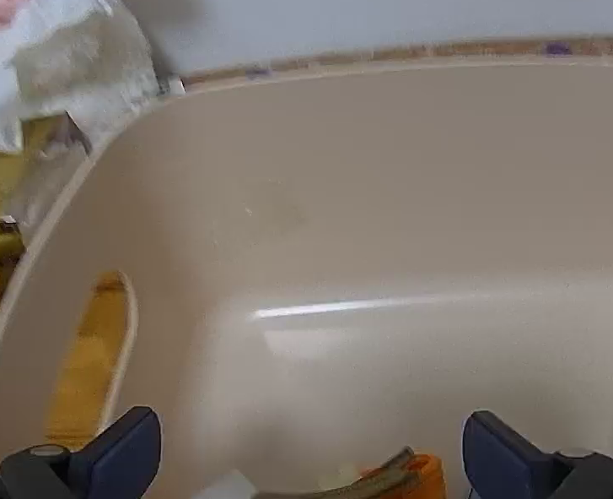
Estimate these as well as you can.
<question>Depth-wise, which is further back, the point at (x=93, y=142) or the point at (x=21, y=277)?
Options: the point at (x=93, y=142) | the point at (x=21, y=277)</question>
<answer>the point at (x=93, y=142)</answer>
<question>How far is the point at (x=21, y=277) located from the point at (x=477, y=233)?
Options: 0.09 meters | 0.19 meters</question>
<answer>0.19 meters</answer>
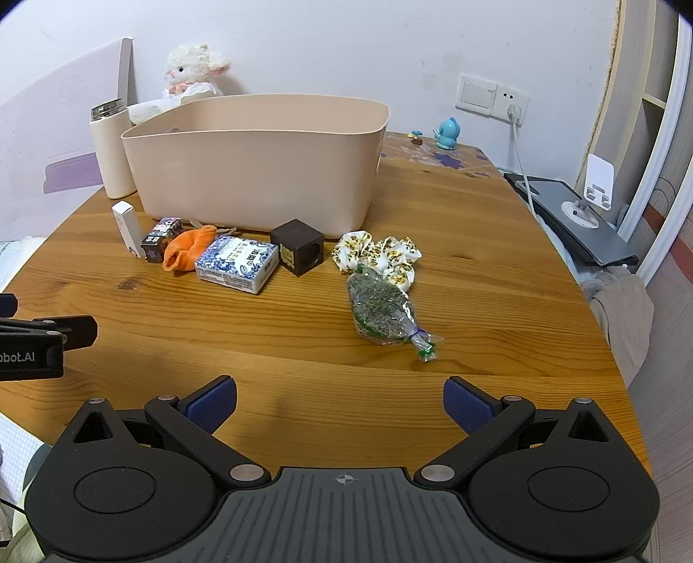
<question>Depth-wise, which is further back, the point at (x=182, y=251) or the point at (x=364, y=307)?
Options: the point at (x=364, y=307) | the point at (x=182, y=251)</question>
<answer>the point at (x=182, y=251)</answer>
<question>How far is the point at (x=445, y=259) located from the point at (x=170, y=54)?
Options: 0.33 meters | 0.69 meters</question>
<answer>0.69 meters</answer>
